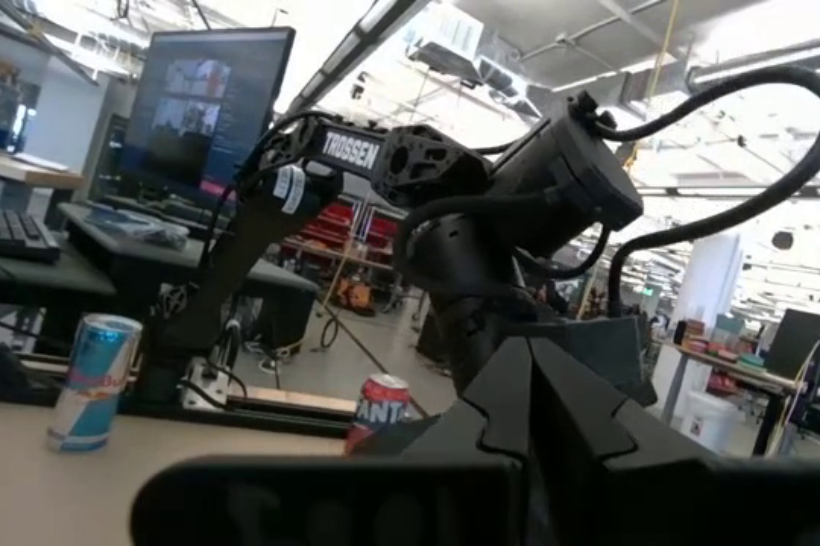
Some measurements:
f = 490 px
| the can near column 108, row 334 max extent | 14.1 cm |
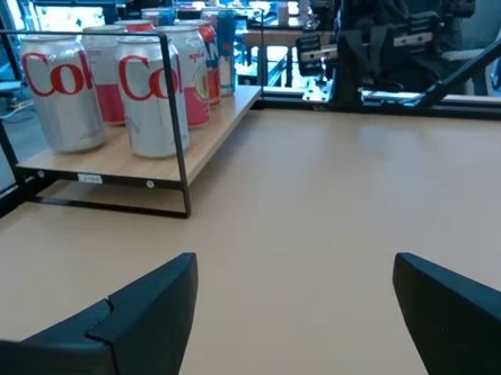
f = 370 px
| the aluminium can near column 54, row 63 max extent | 12.1 cm |
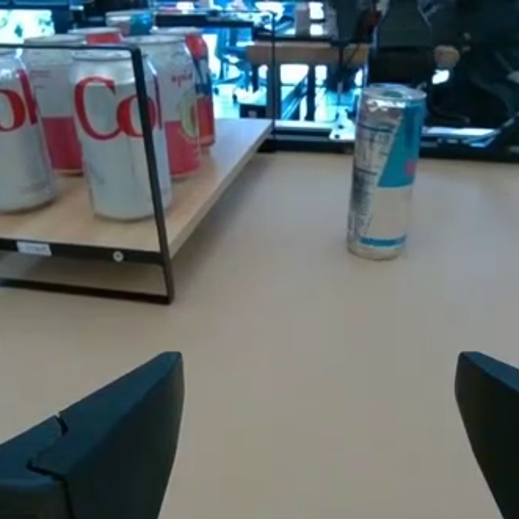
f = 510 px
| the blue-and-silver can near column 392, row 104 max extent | 14.7 cm |
